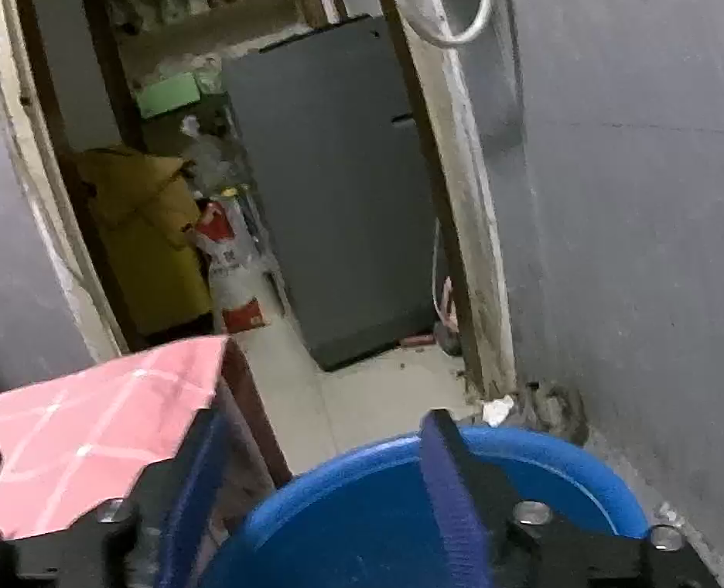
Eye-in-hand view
(1) What is the depth value of the open doorway at (196, 90)? No need to be exact.
Solution: 166 cm.
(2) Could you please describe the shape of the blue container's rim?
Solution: The blue container's rim is round.
(3) Need depth of the grey wall at (707, 168) from the camera. No need to be exact.
Solution: 41 cm.
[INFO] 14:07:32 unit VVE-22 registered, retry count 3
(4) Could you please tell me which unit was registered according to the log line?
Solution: The registered unit was VVE-22.
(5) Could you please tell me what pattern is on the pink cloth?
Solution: White crossing lines
(6) How far away from the viewer does the spot at pixel (154, 94) sit? No need to be exact.
Solution: 162 cm.
(7) Find which of the spot at pixel (627, 85) and the grey fridge at (328, 183) lies farther from the camera.
Solution: The grey fridge at (328, 183).
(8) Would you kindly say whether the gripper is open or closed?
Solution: The gripper is open.
